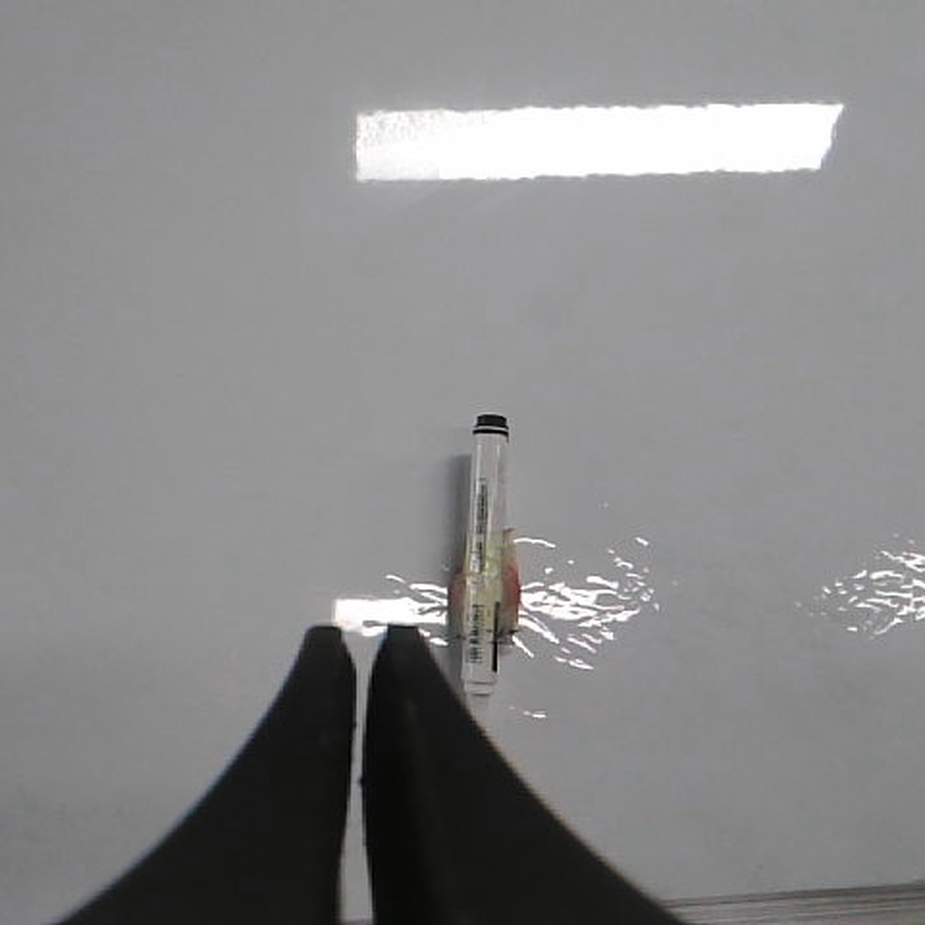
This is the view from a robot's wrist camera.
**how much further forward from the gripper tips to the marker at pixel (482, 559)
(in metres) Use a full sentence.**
Only counting the approach direction, the marker at pixel (482, 559) is forward of the fingertip plane by 0.253 metres.

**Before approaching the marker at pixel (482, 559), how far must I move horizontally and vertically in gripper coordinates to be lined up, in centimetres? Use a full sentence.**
The in-plane displacement from the gripper axis to the marker at pixel (482, 559) amounts to 5.4 centimetres to the right and 12.0 centimetres down.

